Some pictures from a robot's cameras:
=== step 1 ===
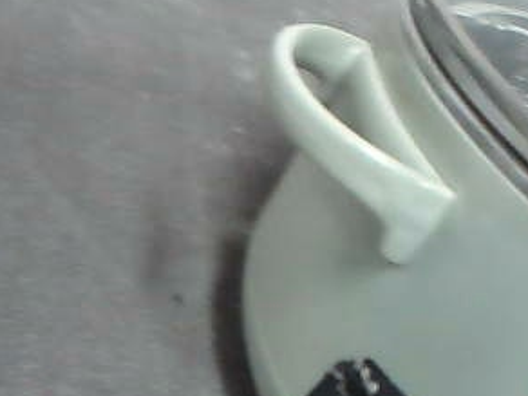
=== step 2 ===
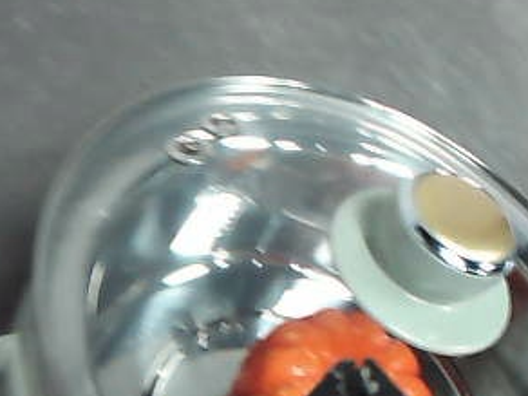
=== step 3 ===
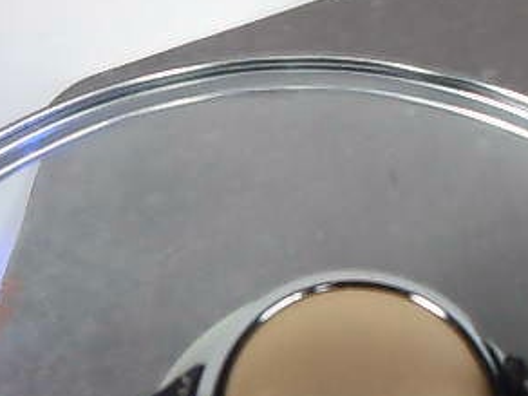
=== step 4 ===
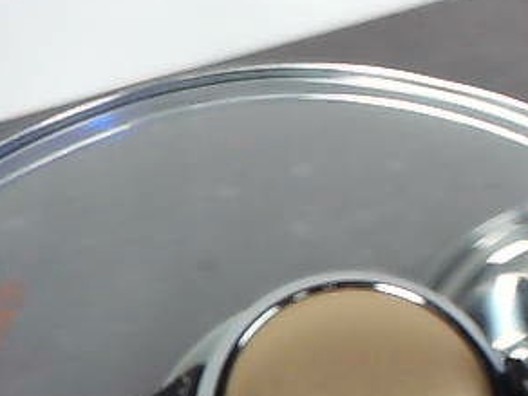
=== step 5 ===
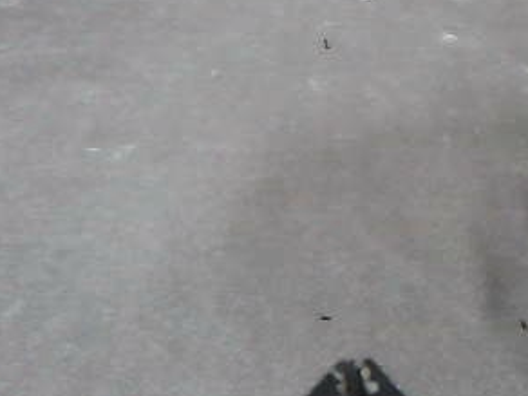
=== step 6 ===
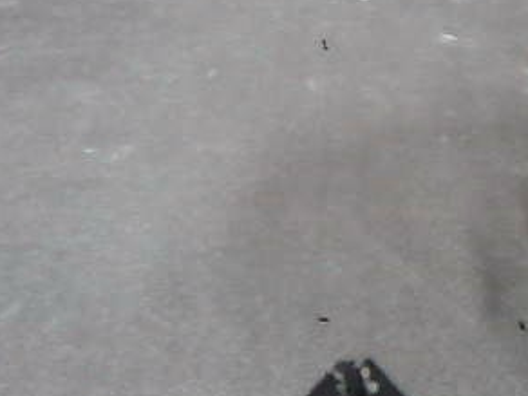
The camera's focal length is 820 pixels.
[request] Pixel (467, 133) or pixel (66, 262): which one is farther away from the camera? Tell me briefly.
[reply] Pixel (467, 133), by depth.
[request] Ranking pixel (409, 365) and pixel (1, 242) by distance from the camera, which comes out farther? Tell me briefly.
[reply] Looks like pixel (1, 242).
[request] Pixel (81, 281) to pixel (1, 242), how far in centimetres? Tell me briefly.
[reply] Somewhere around 4.5cm.
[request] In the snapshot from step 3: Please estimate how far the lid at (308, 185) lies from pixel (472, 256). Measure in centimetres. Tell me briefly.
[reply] Around 15.6cm.
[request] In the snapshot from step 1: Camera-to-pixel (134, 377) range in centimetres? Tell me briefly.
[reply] Looks like 27.1cm.
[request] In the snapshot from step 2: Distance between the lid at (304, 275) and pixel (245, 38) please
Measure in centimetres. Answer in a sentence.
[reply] That's roughly 31.1cm.
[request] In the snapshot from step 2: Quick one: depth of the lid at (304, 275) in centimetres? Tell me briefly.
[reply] Roughly 38.4cm from the viewpoint.
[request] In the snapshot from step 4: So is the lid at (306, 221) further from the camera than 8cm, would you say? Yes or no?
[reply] yes
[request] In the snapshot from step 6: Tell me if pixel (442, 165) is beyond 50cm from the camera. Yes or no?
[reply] no
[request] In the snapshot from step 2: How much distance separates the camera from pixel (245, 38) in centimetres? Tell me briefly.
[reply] 64.8cm or so.
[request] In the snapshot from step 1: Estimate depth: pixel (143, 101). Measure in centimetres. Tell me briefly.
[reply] Approximately 40.0cm.
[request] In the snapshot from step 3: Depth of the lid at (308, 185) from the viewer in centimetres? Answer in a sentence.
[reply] It's about 59.2cm away.
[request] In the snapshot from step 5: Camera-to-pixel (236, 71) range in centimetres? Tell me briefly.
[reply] Estimated at 47.3cm.
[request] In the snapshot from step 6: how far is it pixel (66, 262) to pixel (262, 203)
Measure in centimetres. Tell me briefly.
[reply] About 8.5cm.
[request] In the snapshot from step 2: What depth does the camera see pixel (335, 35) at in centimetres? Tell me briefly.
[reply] 69.8cm.
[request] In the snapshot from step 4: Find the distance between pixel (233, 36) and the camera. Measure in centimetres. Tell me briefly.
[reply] 84.2cm or so.
